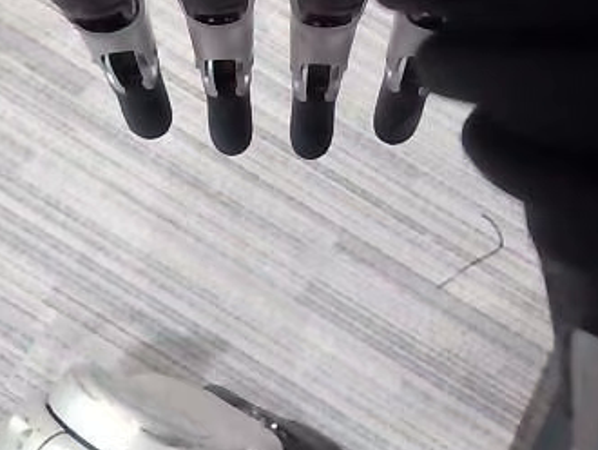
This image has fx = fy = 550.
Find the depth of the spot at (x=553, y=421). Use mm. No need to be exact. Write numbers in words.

five hundred four millimetres

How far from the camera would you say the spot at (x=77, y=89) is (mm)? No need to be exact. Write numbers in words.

five hundred eighty-six millimetres

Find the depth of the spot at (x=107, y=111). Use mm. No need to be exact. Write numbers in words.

five hundred eighty-three millimetres

